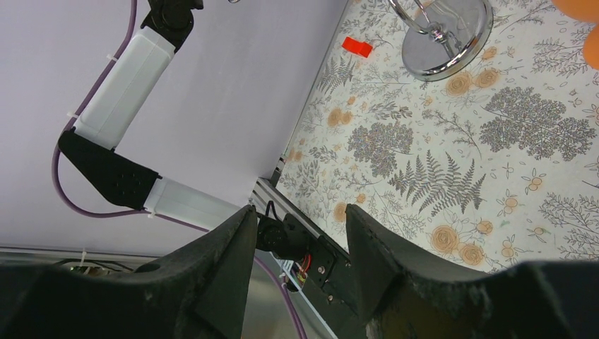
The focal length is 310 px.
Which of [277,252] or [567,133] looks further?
[277,252]

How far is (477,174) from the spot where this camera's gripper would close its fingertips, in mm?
358

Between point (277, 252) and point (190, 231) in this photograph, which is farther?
point (190, 231)

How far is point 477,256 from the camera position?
390 millimetres

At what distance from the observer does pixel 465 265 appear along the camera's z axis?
400 mm

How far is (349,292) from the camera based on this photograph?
1.757 ft

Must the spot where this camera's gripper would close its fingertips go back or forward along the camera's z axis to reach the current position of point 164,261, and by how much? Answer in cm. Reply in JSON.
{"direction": "back", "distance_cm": 6.8}

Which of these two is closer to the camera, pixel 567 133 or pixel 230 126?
pixel 567 133

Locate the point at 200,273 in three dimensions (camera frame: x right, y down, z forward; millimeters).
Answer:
(-24, 24, 72)

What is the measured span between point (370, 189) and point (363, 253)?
1.524 feet

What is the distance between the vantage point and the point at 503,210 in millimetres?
379

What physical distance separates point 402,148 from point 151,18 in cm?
43.5

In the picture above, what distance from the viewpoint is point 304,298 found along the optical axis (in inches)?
24.59

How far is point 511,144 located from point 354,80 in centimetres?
35.6

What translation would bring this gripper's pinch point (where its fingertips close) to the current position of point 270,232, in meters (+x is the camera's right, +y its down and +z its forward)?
(-0.058, 0.092, 0.425)

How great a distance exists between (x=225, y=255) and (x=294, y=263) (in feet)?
2.01

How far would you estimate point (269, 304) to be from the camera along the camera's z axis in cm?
70.4

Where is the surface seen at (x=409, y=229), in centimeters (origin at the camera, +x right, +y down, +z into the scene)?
(16.7, 8.9, 47.6)

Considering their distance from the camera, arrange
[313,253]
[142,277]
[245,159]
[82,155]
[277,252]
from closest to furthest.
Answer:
[142,277]
[82,155]
[277,252]
[313,253]
[245,159]

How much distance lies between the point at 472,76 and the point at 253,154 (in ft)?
1.92

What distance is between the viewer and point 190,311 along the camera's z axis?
0.06 metres

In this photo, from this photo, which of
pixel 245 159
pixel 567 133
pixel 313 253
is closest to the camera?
pixel 567 133

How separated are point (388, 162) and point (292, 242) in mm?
243

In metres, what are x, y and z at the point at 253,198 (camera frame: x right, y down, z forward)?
(-0.146, 0.074, 0.909)

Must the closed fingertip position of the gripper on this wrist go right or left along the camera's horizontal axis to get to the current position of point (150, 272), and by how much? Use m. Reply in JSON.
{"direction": "left", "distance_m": 0.033}

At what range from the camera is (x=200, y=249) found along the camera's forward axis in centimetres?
8.9

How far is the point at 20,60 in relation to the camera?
568 millimetres
